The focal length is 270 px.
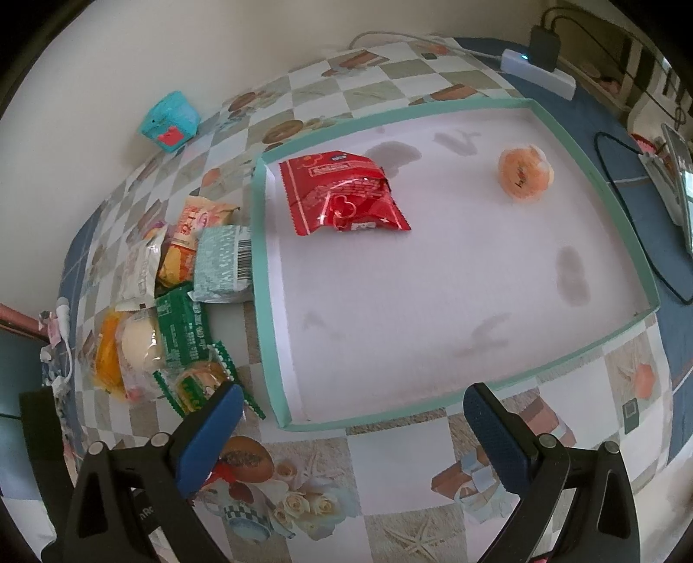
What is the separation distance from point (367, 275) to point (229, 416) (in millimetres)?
129

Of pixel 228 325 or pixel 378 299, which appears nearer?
pixel 378 299

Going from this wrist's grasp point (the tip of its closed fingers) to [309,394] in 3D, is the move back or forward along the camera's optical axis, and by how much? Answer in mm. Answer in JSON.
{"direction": "forward", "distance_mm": 44}

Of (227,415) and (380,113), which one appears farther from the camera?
(380,113)

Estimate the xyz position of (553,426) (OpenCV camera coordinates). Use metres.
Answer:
(0.135, 0.081, 0.125)

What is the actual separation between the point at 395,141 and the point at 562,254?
176 mm

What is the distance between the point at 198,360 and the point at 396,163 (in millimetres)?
230

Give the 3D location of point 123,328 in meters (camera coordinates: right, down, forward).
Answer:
(-0.228, 0.024, 0.193)

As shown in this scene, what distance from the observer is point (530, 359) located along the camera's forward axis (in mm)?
143

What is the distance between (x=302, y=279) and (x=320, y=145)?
0.131m

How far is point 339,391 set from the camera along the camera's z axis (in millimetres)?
169

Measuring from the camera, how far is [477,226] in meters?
0.174

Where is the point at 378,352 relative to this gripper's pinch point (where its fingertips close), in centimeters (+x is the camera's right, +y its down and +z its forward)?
(1.6, -0.6, 4.0)

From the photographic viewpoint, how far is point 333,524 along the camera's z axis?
0.466 feet

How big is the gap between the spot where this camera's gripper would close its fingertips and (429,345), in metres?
0.059

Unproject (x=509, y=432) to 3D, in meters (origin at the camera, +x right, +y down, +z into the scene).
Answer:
(0.050, 0.040, 0.066)

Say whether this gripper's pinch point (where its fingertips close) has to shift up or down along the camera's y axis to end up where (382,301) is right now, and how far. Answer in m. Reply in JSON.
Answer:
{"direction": "up", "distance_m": 0.039}

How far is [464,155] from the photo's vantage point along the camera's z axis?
193 millimetres

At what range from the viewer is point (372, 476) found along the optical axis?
149 millimetres

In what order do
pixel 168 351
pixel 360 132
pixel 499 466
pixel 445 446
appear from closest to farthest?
pixel 499 466, pixel 445 446, pixel 168 351, pixel 360 132

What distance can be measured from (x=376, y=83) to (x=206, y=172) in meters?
0.247

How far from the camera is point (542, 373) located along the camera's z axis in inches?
5.49

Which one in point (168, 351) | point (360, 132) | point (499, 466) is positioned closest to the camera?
point (499, 466)

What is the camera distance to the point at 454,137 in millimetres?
201

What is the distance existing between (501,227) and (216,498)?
1.061 ft

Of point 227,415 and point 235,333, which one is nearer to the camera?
point 227,415

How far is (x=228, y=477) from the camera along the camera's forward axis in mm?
170
